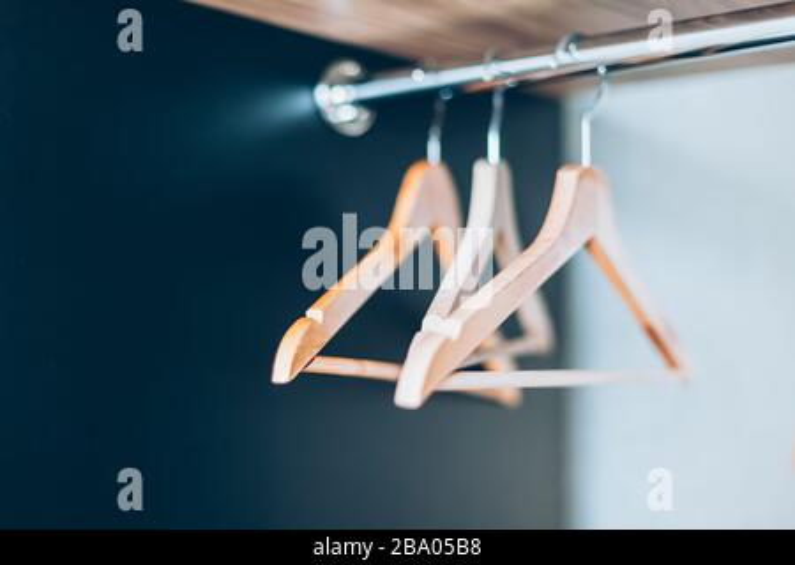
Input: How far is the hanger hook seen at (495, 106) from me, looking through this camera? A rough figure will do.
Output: 1.4 meters
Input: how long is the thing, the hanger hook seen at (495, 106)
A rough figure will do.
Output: 0.1 meters
